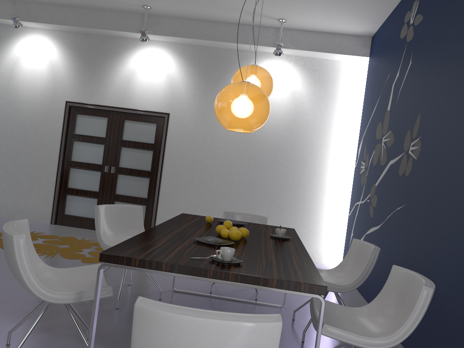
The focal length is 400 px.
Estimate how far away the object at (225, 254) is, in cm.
214.1
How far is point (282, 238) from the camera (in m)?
3.218
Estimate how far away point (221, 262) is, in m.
2.140
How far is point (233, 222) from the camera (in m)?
3.727
